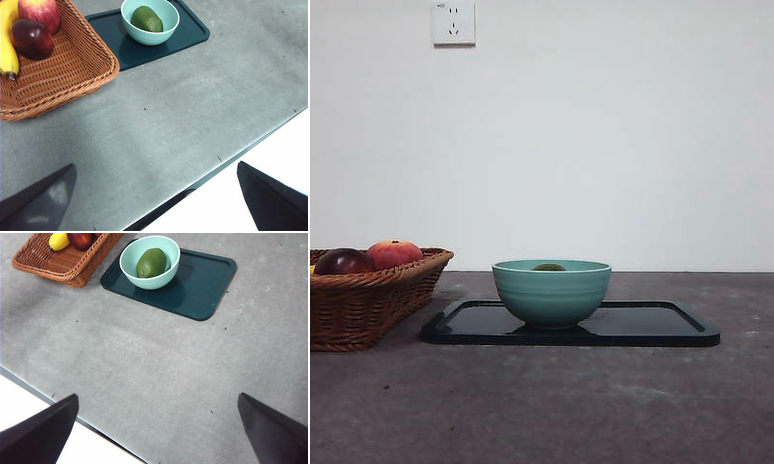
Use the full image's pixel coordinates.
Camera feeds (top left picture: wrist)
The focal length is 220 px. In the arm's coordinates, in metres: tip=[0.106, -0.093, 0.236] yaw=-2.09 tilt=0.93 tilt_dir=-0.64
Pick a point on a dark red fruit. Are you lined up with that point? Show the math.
Dark red fruit: pixel (31, 37)
Going straight down, the gripper lands at: (134, 220)
Gap right in the picture ~ -0.185 m
Gap up in the picture ~ 0.257 m
Picture right, in the arm's axes = (cos(yaw), sin(yaw)) = (cos(-2.09), sin(-2.09)) = (-0.496, -0.868)
Picture up, in the arm's axes = (-sin(yaw), cos(yaw)) = (0.868, -0.496)
Move = gap right * picture right + gap up * picture up = -0.185 * (-0.496, -0.868) + 0.257 * (0.868, -0.496) = (0.315, 0.033) m
Target = tip + move = (0.106, -0.093) + (0.315, 0.033) = (0.421, -0.060) m
Distance to move = sqrt(0.315**2 + 0.033**2) = 0.317 m
Lined up (within 0.02 m)? 0.317 >= 0.02, so no
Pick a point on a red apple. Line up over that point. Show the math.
Red apple: pixel (40, 11)
Going straight down, the gripper lands at: (134, 220)
Gap right in the picture ~ -0.183 m
Gap up in the picture ~ 0.315 m
Picture right, in the arm's axes = (cos(yaw), sin(yaw)) = (cos(-2.09), sin(-2.09)) = (-0.496, -0.868)
Picture up, in the arm's axes = (-sin(yaw), cos(yaw)) = (0.868, -0.496)
Move = gap right * picture right + gap up * picture up = -0.183 * (-0.496, -0.868) + 0.315 * (0.868, -0.496) = (0.364, 0.003) m
Target = tip + move = (0.106, -0.093) + (0.364, 0.003) = (0.470, -0.090) m
Distance to move = sqrt(0.364**2 + 0.003**2) = 0.364 m
Lined up before the move (within 0.02 m)? 0.364 >= 0.02, so no
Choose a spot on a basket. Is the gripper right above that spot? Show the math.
Basket: pixel (72, 73)
Going straight down, the gripper lands at: (134, 220)
Gap right in the picture ~ -0.126 m
Gap up in the picture ~ 0.240 m
Picture right, in the arm's axes = (cos(yaw), sin(yaw)) = (cos(-2.09), sin(-2.09)) = (-0.496, -0.868)
Picture up, in the arm's axes = (-sin(yaw), cos(yaw)) = (0.868, -0.496)
Move = gap right * picture right + gap up * picture up = -0.126 * (-0.496, -0.868) + 0.240 * (0.868, -0.496) = (0.271, -0.010) m
Target = tip + move = (0.106, -0.093) + (0.271, -0.010) = (0.377, -0.103) m
Distance to move = sqrt(0.271**2 + (-0.010)**2) = 0.271 m
Lined up (within 0.02 m)? 0.271 >= 0.02, so no
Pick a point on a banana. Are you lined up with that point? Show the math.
Banana: pixel (6, 43)
Going straight down, the gripper lands at: (134, 220)
Gap right in the picture ~ -0.227 m
Gap up in the picture ~ 0.252 m
Picture right, in the arm's axes = (cos(yaw), sin(yaw)) = (cos(-2.09), sin(-2.09)) = (-0.496, -0.868)
Picture up, in the arm's axes = (-sin(yaw), cos(yaw)) = (0.868, -0.496)
Move = gap right * picture right + gap up * picture up = -0.227 * (-0.496, -0.868) + 0.252 * (0.868, -0.496) = (0.331, 0.072) m
Target = tip + move = (0.106, -0.093) + (0.331, 0.072) = (0.437, -0.021) m
Distance to move = sqrt(0.331**2 + 0.072**2) = 0.339 m
Lined up (within 0.02 m)? 0.339 >= 0.02, so no
